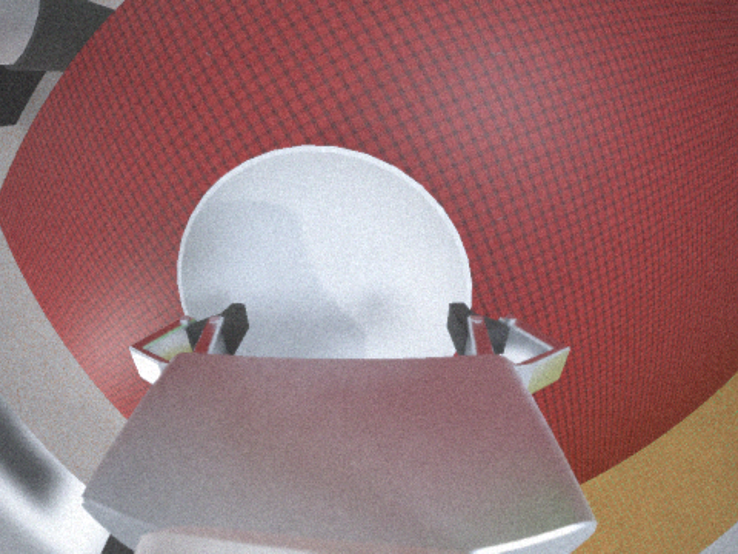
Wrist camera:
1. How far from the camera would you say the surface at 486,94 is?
about 6.7 in
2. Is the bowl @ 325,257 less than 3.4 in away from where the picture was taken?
no
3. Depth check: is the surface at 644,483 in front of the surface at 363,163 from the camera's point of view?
no
